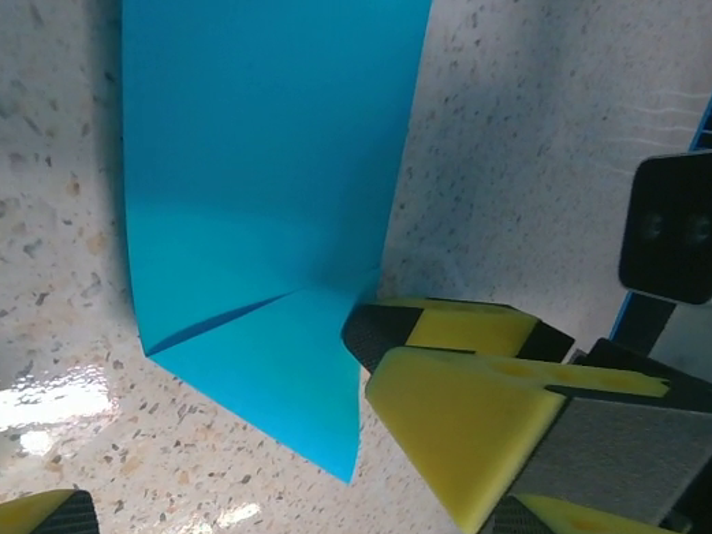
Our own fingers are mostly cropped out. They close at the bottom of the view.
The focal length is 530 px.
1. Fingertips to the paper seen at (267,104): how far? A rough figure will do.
~9 cm
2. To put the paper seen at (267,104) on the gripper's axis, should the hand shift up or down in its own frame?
up
